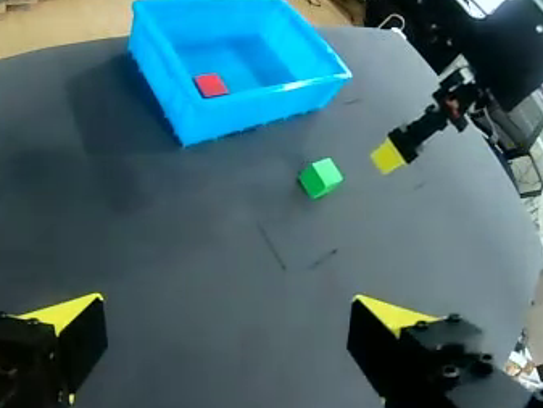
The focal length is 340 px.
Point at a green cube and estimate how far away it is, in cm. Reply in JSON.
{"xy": [319, 176], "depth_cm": 34.0}
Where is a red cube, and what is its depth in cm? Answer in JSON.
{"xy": [210, 84], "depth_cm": 34.7}
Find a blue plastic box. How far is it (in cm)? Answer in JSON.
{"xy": [179, 121], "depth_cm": 32.2}
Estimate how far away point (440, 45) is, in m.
1.534
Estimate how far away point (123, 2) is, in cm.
157.0
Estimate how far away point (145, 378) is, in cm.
21.8
